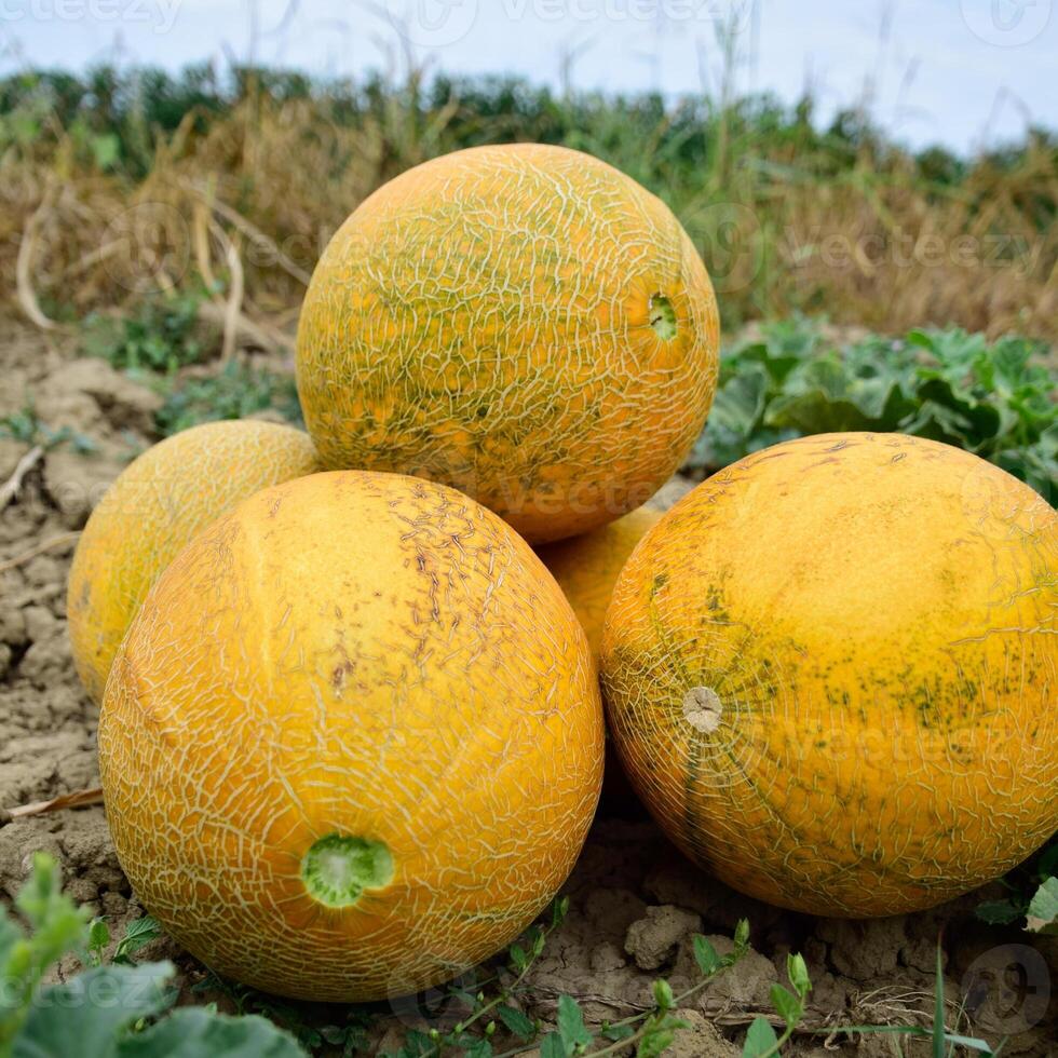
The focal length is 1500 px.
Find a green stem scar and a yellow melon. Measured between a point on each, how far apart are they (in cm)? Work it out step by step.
Green stem scar: at (344, 869), depth ≈ 52.7 cm
Yellow melon: at (350, 740), depth ≈ 52.9 cm
Difference in the image plane ≈ 4.5 cm
Depth difference = 52.9 - 52.7 = 0.2 cm
Straight-line distance = sqrt(difference in the image plane^2 + depth difference^2) = sqrt(4.5^2 + 0.2^2) = 4.5 cm
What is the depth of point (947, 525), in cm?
56.6
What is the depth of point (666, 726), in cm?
58.3
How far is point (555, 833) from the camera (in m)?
0.56
